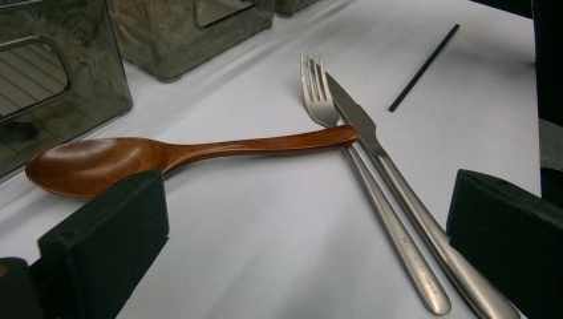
Q1. I want the one farther from the camera, the spot at pixel <165, 105> or the spot at pixel <194, 305>.
A1. the spot at pixel <165, 105>

Q2. Of the knife at pixel <359, 122> and the spot at pixel <137, 247>, which has the smaller depth?
A2. the spot at pixel <137, 247>

Q3. distance the knife at pixel <359, 122> and the spot at pixel <344, 43>
Answer in centimetres.
A3. 13.3 cm

Q4. Estimate how far from the lens the spot at pixel <373, 287> is. Answer in centimetres.
A4. 14.0 cm

Q5. Depth-wise, the spot at pixel <311, 176> or the spot at pixel <116, 212>: which comes first?
A5. the spot at pixel <116, 212>

Q6. Check: the spot at pixel <344, 43> nearer than 40 cm to camera? Reply YES or NO.
A6. YES

